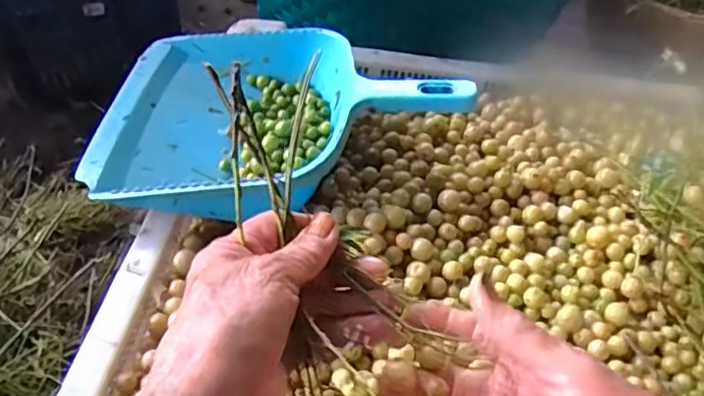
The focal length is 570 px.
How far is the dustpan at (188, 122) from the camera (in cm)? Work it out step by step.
Edge pixels: (93, 135), (472, 109)
Real span ≈ 34.1 cm
Apparent span = √((472 − 93)² + (135 − 109)²) = 380 px
Distance = focal length × real span ÷ apparent span = 570 × 34.1 ÷ 380 = 51.1 cm
